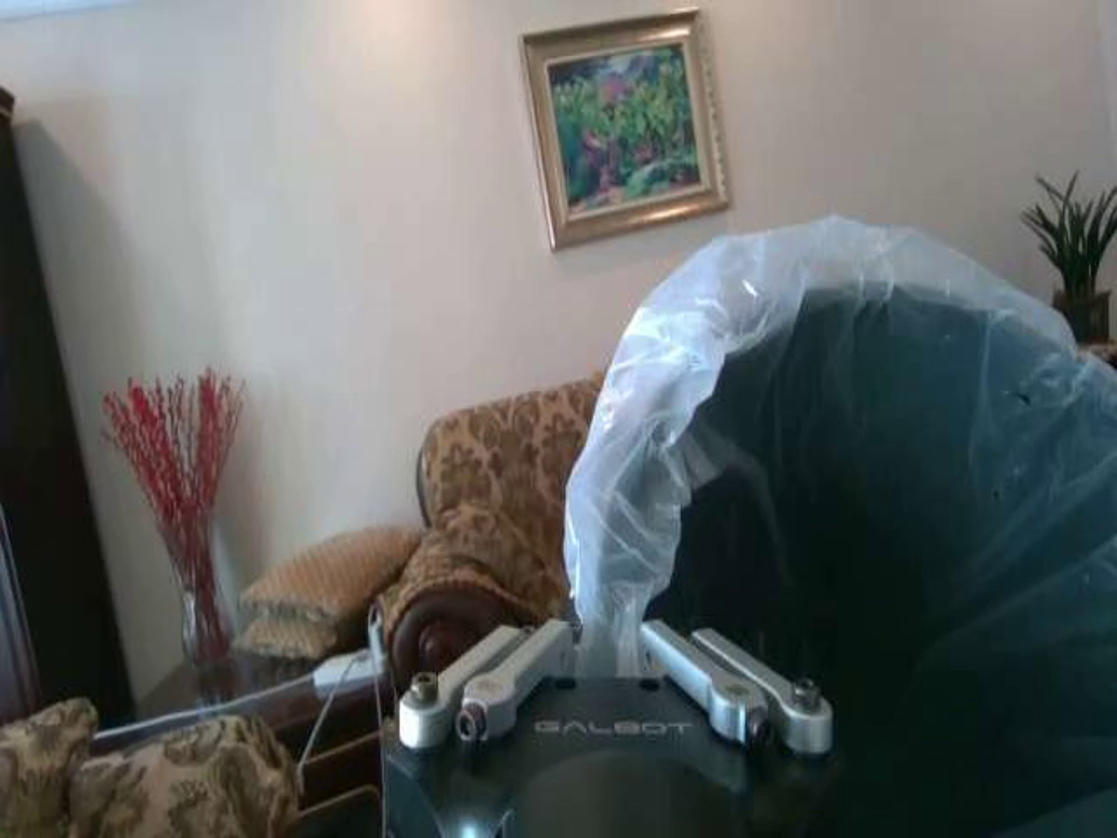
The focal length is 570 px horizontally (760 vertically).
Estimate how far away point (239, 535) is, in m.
2.15
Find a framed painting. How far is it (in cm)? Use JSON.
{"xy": [625, 123], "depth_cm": 243.8}
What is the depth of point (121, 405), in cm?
188.6
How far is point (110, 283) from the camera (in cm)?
208.0
